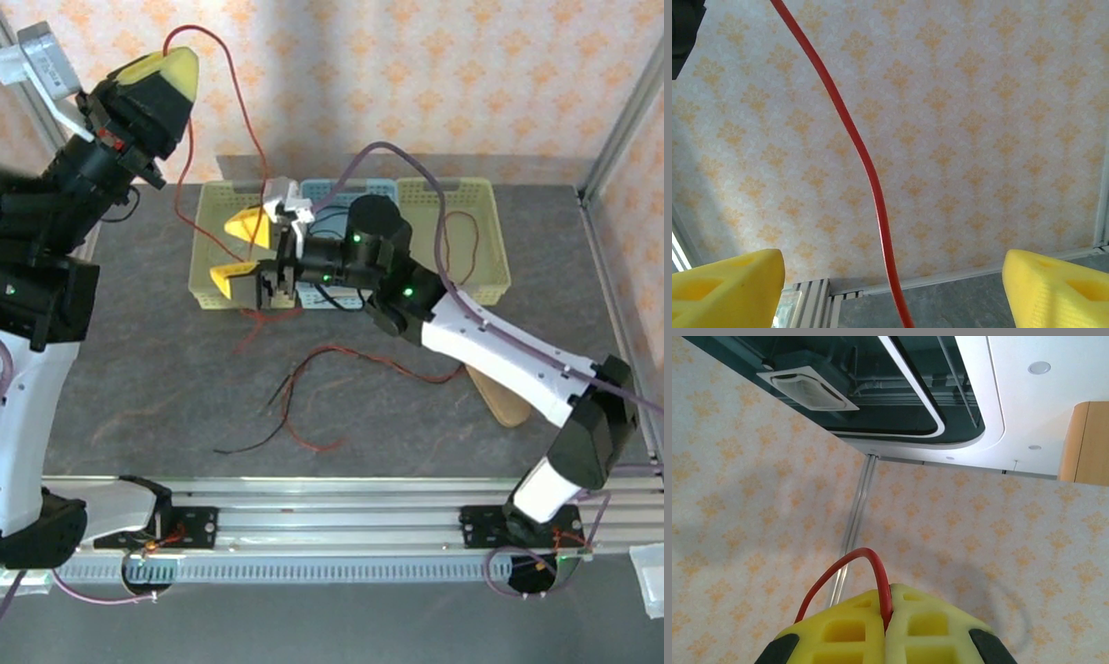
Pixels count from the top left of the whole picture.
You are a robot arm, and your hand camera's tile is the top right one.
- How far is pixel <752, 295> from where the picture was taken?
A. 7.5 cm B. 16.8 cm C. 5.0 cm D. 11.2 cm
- A
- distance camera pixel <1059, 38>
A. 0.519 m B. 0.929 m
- A
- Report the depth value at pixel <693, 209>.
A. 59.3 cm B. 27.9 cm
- A
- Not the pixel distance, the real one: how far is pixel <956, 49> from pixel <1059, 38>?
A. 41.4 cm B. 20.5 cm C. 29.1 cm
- B
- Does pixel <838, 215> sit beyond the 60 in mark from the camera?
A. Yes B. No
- B
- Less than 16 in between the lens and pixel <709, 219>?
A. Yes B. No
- B
